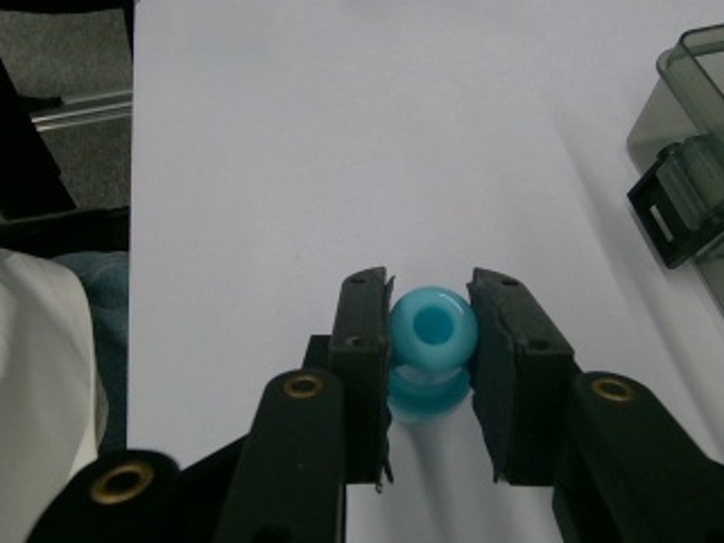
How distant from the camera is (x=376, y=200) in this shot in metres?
0.163

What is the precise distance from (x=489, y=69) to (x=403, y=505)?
6.19 inches

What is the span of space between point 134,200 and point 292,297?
0.068 m

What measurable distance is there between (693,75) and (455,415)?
11.0 cm

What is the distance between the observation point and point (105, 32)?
126.7 cm

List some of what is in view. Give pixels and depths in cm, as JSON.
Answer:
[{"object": "blue spool-shaped bead", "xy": [428, 333], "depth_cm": 9.3}]

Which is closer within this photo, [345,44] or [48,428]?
[345,44]

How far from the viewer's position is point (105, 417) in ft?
0.788

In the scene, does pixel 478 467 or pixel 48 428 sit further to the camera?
pixel 48 428

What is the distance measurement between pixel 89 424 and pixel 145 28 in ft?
0.582

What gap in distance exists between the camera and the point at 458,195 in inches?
6.37

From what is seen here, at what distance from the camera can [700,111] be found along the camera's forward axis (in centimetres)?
12.5

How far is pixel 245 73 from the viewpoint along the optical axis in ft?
0.640

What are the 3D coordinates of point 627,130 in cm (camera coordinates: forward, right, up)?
(17.1, 9.5, 5.0)

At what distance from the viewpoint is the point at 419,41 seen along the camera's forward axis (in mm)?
198

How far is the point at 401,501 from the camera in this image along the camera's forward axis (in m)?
0.121

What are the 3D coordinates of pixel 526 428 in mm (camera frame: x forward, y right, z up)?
(72, 24, -23)

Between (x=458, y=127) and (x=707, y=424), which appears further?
(x=458, y=127)
